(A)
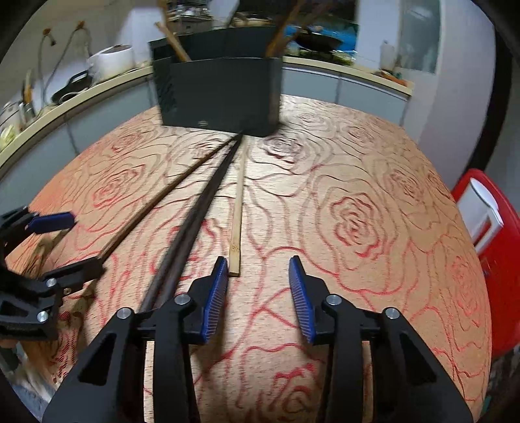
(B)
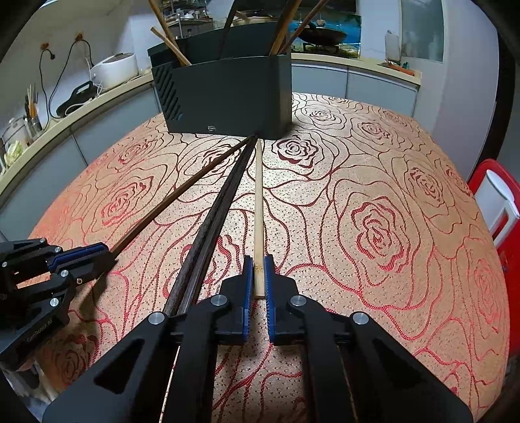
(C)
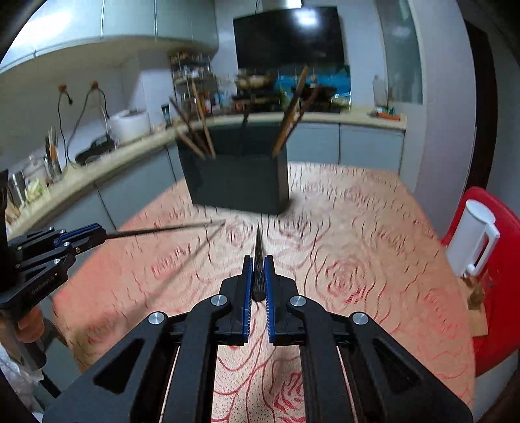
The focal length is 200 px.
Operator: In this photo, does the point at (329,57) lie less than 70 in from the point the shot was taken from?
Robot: yes
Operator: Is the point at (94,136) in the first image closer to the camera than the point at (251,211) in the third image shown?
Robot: no
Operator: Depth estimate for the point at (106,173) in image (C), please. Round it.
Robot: approximately 24 in
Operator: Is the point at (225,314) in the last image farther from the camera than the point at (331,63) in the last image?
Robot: no
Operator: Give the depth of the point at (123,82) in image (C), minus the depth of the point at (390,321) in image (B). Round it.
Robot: 36 in
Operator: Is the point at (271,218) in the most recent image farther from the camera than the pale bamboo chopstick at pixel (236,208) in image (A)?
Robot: yes
